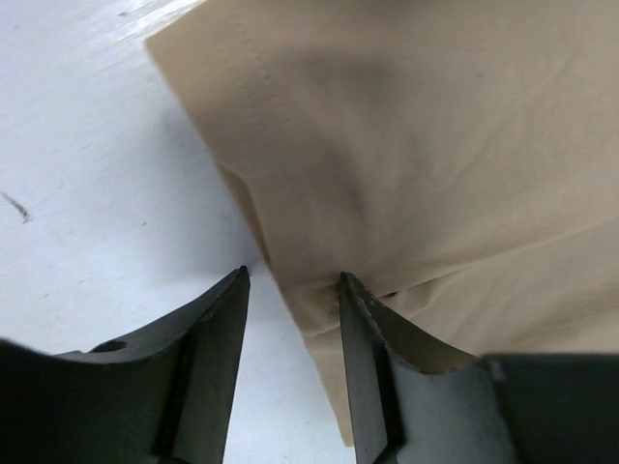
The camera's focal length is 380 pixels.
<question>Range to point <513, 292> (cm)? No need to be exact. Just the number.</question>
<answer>18</answer>
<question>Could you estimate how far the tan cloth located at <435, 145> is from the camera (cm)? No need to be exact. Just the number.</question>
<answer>13</answer>
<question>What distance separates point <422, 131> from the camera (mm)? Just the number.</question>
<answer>130</answer>
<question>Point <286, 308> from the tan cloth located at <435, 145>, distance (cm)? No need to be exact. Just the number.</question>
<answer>9</answer>
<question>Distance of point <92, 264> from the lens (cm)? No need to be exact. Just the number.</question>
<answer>15</answer>
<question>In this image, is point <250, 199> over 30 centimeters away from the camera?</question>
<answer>no</answer>
